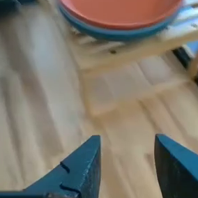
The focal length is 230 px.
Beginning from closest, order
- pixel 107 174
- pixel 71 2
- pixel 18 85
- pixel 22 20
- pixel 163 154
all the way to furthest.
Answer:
pixel 163 154
pixel 71 2
pixel 107 174
pixel 18 85
pixel 22 20

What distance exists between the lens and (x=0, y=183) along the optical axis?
0.403 metres

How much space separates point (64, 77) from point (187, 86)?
0.276 metres

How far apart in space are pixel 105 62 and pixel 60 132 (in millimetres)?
191

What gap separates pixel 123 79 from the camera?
51.3 cm

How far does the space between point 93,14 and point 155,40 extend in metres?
0.100

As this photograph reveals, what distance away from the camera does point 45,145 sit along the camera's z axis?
0.437 meters

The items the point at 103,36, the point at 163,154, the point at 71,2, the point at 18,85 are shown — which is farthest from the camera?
the point at 18,85

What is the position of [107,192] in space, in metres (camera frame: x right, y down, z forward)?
(0.015, 0.163, 0.391)

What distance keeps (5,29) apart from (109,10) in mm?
378

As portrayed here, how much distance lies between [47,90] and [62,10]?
0.724 feet

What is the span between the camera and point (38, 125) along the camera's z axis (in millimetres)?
460

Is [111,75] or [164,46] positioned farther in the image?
[111,75]

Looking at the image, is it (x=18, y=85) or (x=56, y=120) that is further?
(x=18, y=85)

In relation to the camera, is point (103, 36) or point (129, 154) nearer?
point (103, 36)

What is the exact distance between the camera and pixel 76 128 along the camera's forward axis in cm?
45.4

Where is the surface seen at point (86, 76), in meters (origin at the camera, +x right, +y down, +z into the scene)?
(-0.019, -0.033, 0.340)

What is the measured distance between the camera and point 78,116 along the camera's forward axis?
1.534ft

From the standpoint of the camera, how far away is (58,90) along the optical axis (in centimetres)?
50.2

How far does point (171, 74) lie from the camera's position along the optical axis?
516mm

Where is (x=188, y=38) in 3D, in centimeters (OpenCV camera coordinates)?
(14.4, -9.8, 35.9)

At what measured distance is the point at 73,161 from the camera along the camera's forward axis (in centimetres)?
7.5

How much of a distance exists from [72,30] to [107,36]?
0.260ft
